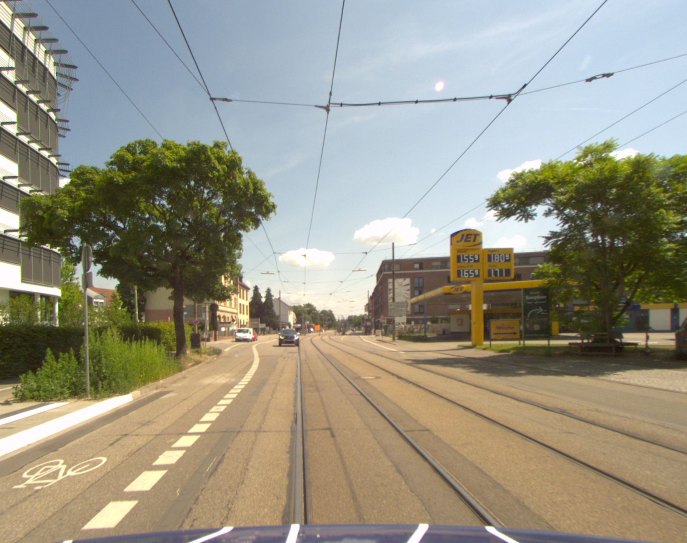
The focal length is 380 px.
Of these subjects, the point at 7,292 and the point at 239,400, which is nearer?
the point at 239,400

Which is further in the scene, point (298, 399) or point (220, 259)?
point (220, 259)

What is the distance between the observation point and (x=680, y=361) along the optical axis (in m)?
15.4

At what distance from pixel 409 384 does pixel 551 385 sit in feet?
12.1

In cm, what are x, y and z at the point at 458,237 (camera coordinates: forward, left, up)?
(2754, -747, 207)

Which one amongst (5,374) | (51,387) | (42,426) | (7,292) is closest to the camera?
(42,426)

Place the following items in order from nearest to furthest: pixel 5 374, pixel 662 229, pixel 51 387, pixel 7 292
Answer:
pixel 51 387, pixel 5 374, pixel 662 229, pixel 7 292

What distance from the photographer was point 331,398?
8.36 meters

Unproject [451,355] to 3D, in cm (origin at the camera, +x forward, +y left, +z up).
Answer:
(2153, -584, -474)

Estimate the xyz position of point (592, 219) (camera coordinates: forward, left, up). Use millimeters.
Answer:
(17549, -9953, 1898)

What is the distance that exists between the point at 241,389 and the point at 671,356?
17.7 meters

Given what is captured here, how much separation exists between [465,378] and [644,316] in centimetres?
5766

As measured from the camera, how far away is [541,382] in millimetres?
11082

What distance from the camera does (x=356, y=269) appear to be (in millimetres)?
44325

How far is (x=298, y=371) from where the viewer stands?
13647 mm

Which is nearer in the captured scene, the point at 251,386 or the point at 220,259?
the point at 251,386

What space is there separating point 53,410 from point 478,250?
84.7ft

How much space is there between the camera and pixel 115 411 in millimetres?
7179

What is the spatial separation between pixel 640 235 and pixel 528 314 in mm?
5586

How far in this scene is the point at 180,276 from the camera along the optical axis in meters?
17.0

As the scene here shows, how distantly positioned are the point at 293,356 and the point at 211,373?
8.65 m

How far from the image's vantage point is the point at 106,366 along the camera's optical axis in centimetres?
802

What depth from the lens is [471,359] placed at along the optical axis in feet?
60.0
